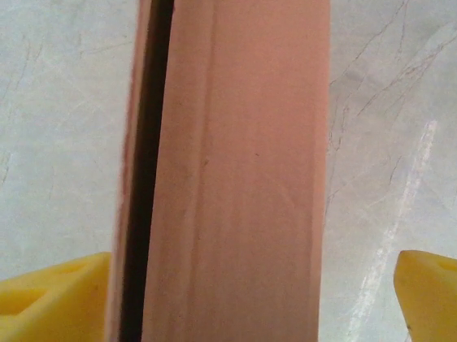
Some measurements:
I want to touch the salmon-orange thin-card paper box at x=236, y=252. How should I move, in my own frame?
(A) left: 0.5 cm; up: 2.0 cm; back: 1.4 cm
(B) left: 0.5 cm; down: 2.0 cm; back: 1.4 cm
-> A
